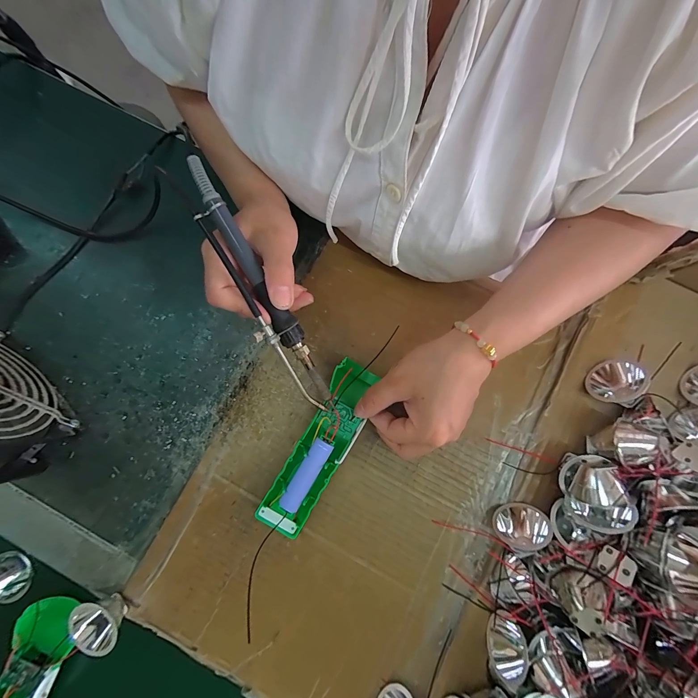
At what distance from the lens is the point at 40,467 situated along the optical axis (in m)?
0.28

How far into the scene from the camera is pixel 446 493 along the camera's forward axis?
0.968 feet

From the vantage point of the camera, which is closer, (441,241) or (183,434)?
(441,241)

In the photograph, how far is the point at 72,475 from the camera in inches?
11.47

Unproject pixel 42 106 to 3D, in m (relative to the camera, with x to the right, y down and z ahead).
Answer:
(-0.366, -0.290, 0.381)

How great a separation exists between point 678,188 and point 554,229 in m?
0.07

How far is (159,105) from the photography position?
1026mm

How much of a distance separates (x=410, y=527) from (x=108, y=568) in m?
0.27

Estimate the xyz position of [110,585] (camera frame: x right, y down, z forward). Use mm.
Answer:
(-206, 204, 276)

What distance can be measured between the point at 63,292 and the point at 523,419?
474 millimetres

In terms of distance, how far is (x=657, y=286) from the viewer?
292 mm

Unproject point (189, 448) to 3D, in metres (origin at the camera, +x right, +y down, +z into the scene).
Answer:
(-0.153, 0.096, 0.306)

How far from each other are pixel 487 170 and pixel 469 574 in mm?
321

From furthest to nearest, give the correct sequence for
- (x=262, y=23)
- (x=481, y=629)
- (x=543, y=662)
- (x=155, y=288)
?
(x=155, y=288) > (x=481, y=629) > (x=543, y=662) > (x=262, y=23)

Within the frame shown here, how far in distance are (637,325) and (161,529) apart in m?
0.47

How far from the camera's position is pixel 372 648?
27.1cm

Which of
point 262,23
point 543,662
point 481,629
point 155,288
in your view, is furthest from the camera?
point 155,288

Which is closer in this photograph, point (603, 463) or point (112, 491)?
point (603, 463)

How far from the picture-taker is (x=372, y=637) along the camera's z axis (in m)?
0.27

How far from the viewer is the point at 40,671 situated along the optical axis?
0.814 feet

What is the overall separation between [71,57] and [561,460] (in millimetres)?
1363

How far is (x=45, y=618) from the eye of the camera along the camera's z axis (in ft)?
0.86

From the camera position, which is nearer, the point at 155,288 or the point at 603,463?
the point at 603,463
